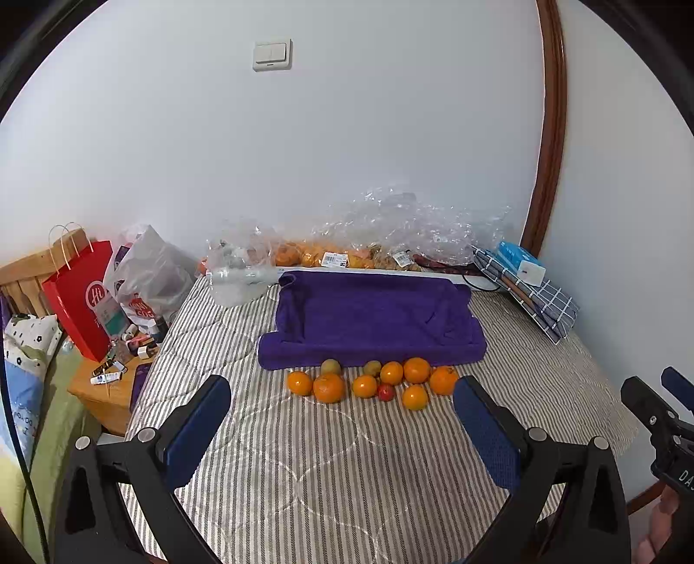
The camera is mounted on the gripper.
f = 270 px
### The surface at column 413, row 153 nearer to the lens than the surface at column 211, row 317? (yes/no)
No.

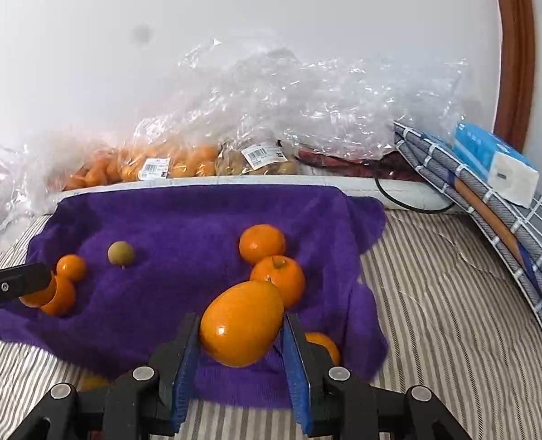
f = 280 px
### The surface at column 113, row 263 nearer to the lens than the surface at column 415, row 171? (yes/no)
Yes.

